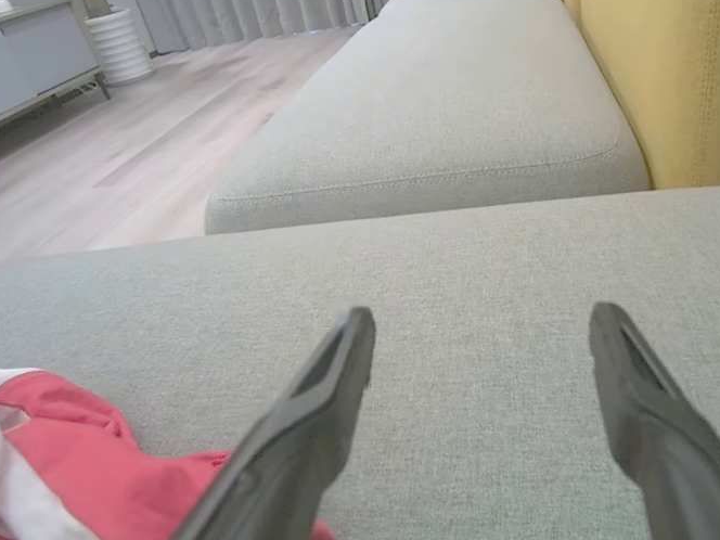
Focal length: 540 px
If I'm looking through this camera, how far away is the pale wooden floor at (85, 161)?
2.271 m.

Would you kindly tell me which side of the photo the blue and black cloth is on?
The left, but it's red and white.

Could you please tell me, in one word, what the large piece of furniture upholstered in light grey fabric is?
Sofa

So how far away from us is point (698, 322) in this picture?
0.258 m.

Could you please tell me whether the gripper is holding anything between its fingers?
No, it's empty.

